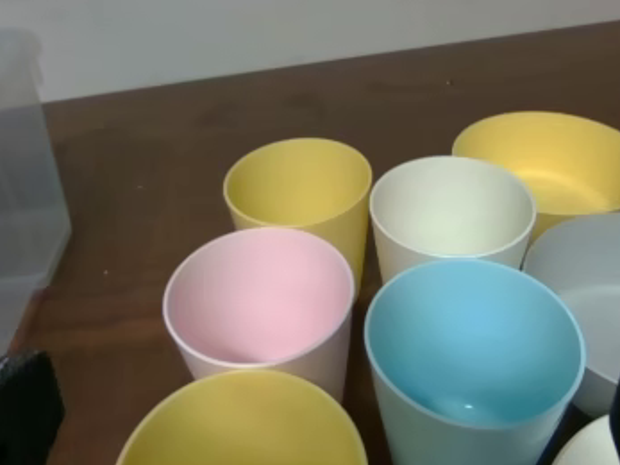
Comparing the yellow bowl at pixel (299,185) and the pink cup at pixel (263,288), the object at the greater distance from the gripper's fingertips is the yellow bowl.
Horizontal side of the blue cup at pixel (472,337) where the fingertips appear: left
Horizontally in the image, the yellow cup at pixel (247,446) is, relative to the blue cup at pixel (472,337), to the left.
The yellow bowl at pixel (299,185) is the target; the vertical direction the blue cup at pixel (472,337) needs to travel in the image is up.
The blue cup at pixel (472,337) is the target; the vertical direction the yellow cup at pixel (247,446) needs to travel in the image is up.
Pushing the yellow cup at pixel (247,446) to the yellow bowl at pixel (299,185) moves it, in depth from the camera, farther
